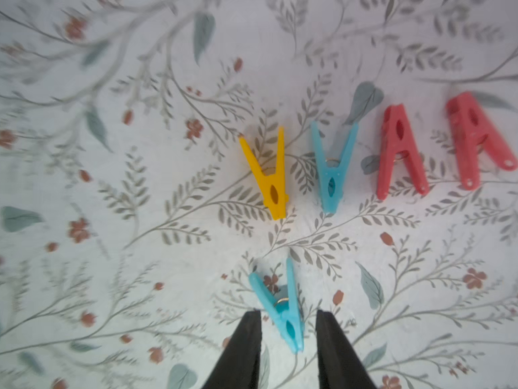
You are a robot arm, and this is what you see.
* **forward reach from the gripper tips to the yellow clothespin at 271,174 (millimetres):** 83
* **TCP correction for the yellow clothespin at 271,174 (millimetres; use signs: + is left and down):** [+12, -32]
* **jaw tip to the teal-blue clothespin at 281,307 distance (millimetres):** 63
